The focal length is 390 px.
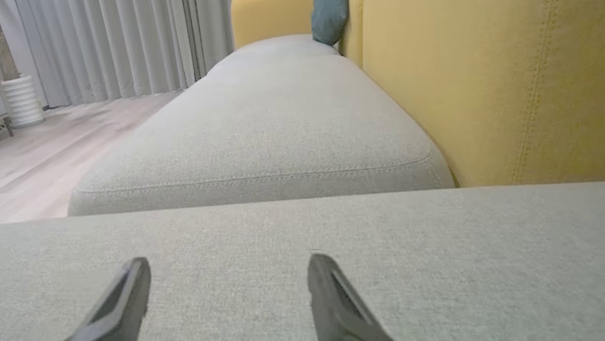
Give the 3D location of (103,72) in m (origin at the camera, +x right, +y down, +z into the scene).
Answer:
(-1.846, -0.934, 3.564)

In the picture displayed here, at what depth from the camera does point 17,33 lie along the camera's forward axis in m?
3.349

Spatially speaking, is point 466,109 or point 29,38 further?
point 29,38

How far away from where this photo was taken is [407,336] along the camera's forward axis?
17.5cm

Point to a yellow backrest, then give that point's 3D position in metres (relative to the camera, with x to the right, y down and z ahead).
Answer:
[548, 54], at (0.227, -0.105, 0.434)

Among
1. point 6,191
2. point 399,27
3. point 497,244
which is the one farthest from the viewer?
point 6,191

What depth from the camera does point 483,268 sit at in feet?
0.732

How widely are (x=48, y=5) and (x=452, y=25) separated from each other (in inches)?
153.54

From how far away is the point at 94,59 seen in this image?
138.74 inches

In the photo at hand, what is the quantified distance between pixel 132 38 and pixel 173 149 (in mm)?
3390

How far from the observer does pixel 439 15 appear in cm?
66.1

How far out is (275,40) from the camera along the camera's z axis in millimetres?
2294

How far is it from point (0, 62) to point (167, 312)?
3547mm

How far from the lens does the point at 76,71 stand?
139.84 inches

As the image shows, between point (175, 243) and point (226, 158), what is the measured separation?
0.925 ft

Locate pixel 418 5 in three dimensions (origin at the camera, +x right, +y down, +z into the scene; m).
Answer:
(0.192, -0.279, 0.777)

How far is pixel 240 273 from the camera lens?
0.744ft

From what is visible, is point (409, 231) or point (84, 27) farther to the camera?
point (84, 27)
